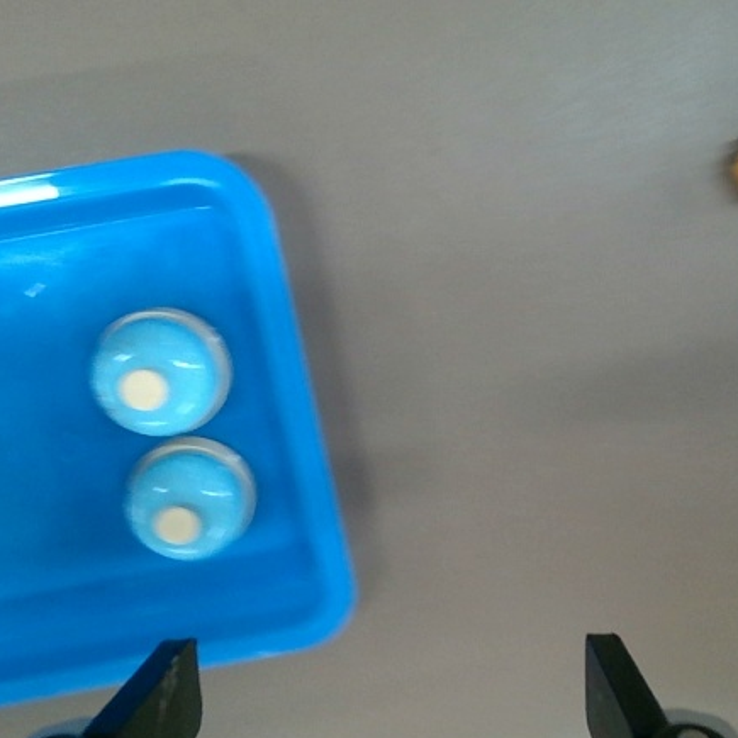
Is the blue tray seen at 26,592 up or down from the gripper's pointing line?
down
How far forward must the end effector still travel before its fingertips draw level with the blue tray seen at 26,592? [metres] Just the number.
0.205
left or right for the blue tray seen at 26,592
left
